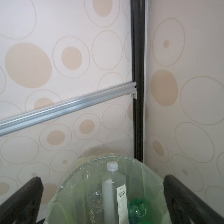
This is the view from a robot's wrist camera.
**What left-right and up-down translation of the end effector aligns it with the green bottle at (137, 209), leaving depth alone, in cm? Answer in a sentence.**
Correction is 9.4 centimetres right and 28.3 centimetres down.

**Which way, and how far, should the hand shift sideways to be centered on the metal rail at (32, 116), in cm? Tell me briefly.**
Close to 18.9 centimetres left.

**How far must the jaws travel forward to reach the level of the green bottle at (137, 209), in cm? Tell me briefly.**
Estimated 12.5 centimetres.

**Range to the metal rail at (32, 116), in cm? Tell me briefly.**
34.3 centimetres or so.

